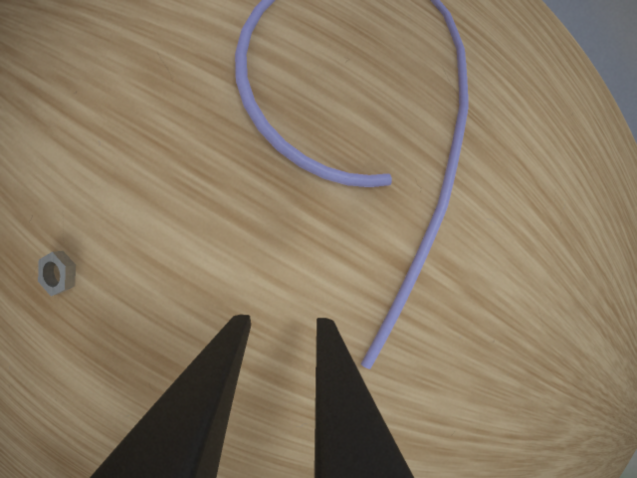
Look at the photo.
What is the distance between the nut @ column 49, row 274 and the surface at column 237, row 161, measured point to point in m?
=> 0.096 m
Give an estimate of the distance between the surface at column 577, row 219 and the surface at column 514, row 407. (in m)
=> 0.141 m
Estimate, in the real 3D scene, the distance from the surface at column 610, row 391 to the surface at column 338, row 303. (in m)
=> 0.395 m
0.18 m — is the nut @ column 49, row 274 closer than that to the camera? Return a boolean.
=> true
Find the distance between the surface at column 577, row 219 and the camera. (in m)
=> 0.156 m
